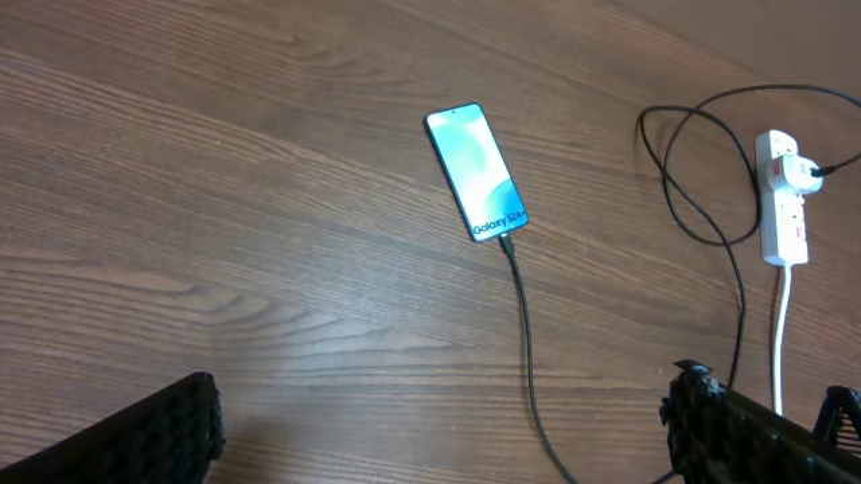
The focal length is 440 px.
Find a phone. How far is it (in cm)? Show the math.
Position in the image: (459, 127)
Endpoints: (450, 108), (503, 232)
Span in the image = √((503 − 450)² + (232 − 108)²) = 135 px
Real span ≈ 15.5 cm
Distance from the camera = focal length × real span / span in the image = 440 × 15.5 / 135 = 50.5 cm
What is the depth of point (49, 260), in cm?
36.4
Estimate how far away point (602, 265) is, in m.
0.535
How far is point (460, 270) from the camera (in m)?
0.476
